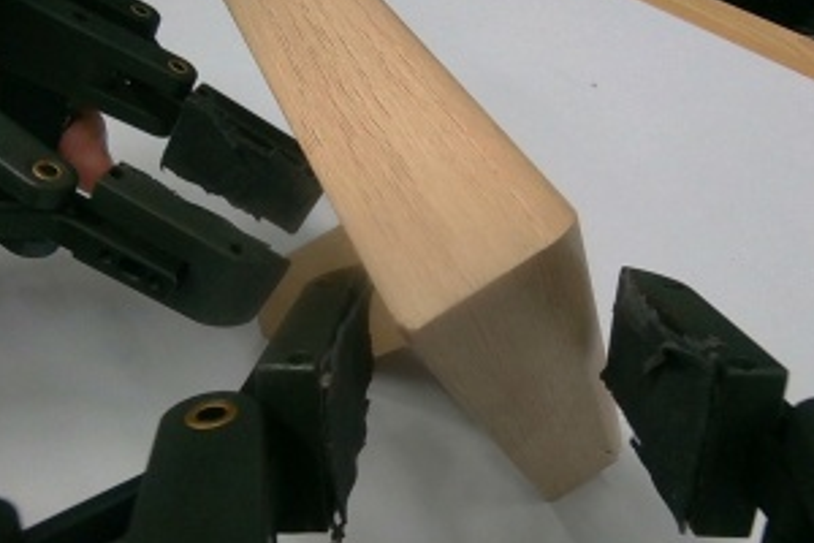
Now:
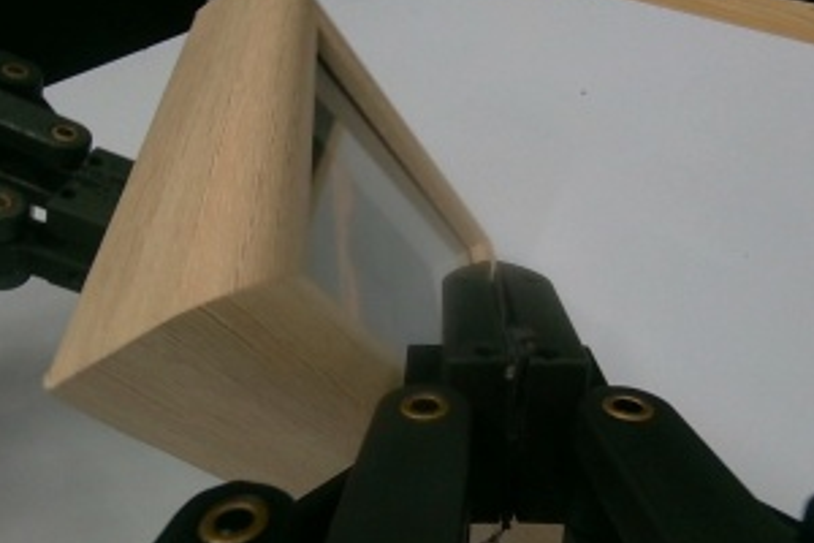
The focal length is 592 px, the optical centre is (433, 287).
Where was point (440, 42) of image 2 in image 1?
[457, 11]
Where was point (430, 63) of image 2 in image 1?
[446, 31]
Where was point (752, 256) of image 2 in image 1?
[738, 260]
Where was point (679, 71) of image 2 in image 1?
[683, 79]
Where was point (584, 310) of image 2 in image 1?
hidden
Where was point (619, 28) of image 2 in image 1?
[630, 27]
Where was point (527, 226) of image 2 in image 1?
hidden
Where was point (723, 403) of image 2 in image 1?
hidden
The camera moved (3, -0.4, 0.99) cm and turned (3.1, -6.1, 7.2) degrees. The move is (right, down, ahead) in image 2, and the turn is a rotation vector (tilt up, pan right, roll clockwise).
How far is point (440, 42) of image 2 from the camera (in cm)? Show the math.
Same point in image 1: (457, 11)
Lens distortion: small
Without the rotation = (457, 11) rotated by (-3.1, 6.1, -7.2) degrees = (487, 43)
Shift in x = 487 − 440 = 47 px
Pixels from centre = 487 − 433 = 54 px
Depth = (focal length × move right − pixels from centre × move ahead) / shift = (592 × 3 − 54 × 0.99) / 47 = (1776 − 53.46) / 47 = 1722.54 / 47 = 36.6 cm
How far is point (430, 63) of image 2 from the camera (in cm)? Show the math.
Same point in image 1: (446, 31)
Lens distortion: small
Without the rotation = (446, 31) rotated by (-3.1, 6.1, -7.2) degrees = (479, 63)
Shift in x = 479 − 430 = 49 px
Pixels from centre = 479 − 433 = 46 px
Depth = (focal length × move right − pixels from centre × move ahead) / shift = (592 × 3 − 46 × 0.99) / 49 = (1776 − 45.54) / 49 = 1730.46 / 49 = 35.3 cm
